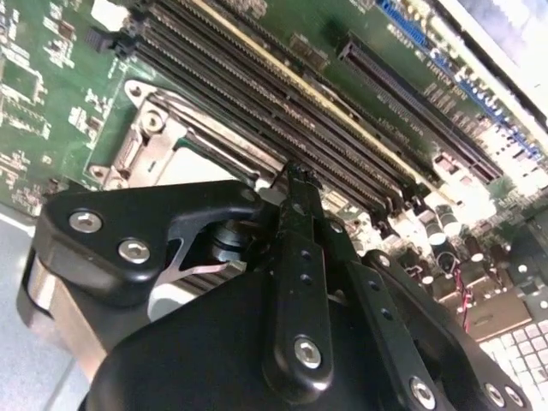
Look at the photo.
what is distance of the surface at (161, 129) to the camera 6.0 inches
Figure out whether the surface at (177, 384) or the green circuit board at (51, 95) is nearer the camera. the surface at (177, 384)
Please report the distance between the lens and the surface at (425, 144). 5.9 inches
